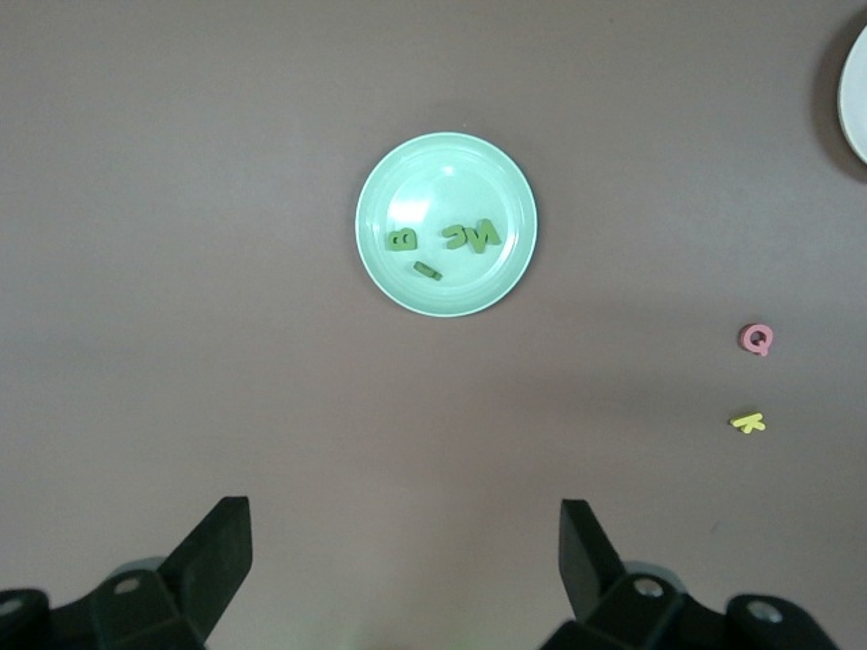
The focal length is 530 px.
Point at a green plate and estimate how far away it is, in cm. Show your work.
Pixel: (447, 206)
Endpoints: (447, 133), (447, 316)
Apparent span = 316 - 133 = 183 px
Physical span ≈ 19.9 cm
Distance = focal length · physical span / apparent span = 530 · 19.9 / 183 = 57.6 cm
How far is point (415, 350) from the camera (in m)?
0.626
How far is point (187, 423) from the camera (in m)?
0.657
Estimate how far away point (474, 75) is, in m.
0.571
